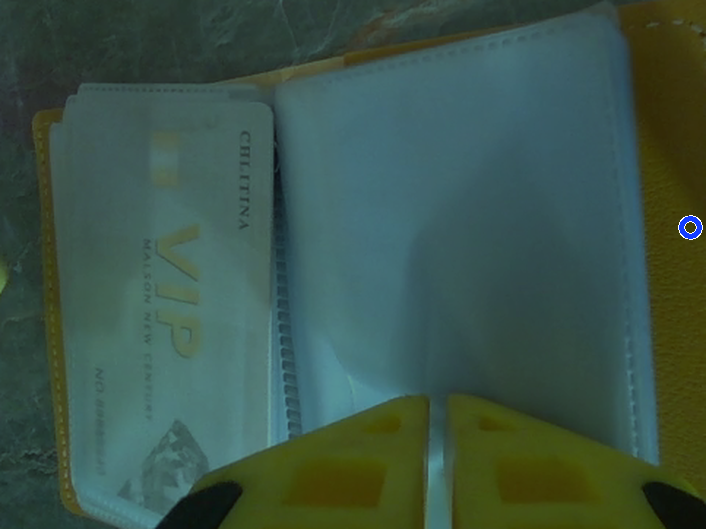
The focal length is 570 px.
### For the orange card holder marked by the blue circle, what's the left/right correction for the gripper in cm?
3.2 cm right

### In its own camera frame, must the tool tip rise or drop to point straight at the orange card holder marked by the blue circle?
up

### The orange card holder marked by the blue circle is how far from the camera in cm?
7.4 cm

